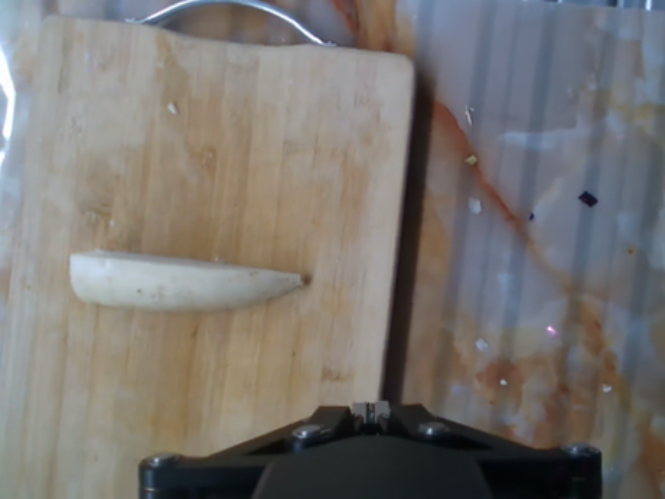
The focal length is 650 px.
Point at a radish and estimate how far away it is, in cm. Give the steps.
Position in the image: (185, 281)
Edge pixels: (69, 274), (279, 296)
Span in pixels = sqrt((279 - 69)^2 + (296 - 274)^2) = 211 px
True span: about 12.1 cm
Distance from the camera = focal length * true span / span in pixels = 650 * 12.1 / 211 = 37.3 cm
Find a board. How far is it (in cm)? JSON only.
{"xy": [207, 139], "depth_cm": 40.8}
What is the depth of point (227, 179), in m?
0.408
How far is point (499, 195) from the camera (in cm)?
42.8
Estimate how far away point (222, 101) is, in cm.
40.8
